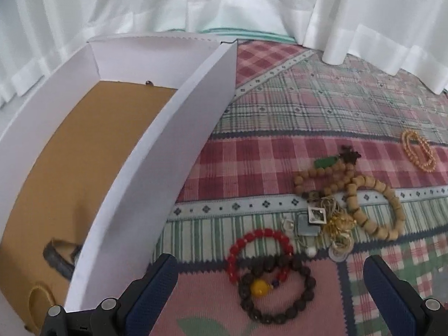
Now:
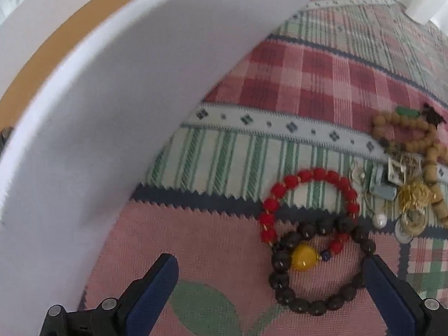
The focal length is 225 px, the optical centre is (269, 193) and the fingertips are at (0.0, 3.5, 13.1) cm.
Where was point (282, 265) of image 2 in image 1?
[246, 294]
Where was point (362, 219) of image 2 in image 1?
[298, 254]
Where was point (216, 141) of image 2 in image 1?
[190, 227]
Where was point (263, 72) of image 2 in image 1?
[210, 170]
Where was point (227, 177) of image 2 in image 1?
[202, 249]
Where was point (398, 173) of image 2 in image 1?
[318, 215]
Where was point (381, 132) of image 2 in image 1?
[301, 189]
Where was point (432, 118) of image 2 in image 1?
[348, 158]
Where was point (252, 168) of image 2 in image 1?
[216, 239]
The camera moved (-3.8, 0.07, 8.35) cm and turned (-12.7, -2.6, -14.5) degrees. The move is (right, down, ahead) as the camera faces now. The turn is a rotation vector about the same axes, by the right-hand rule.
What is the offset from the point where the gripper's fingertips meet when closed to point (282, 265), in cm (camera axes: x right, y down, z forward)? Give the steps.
Same point in image 1: (246, 294)
Lens distortion: too large to triangulate
Depth by eye ≈ 12.5 cm
Right of the camera ≈ 0.8 cm
Down from the camera ≈ 4.2 cm
Offset = (right, down, depth) - fingertips = (0.8, 4.2, 12.5) - (0.0, 3.5, 13.1) = (0.8, 0.7, -0.6) cm
Is that point where the fingertips would close? yes
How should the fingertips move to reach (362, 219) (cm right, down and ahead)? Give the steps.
Same point in image 1: (298, 254)
Lens distortion: too large to triangulate
Depth by eye ≈ 15.4 cm
Right of the camera ≈ 6.8 cm
Down from the camera ≈ 1.9 cm
Offset = (right, down, depth) - fingertips = (6.8, 1.9, 15.4) - (0.0, 3.5, 13.1) = (6.8, -1.6, 2.3) cm
Is that point where the fingertips would close? no
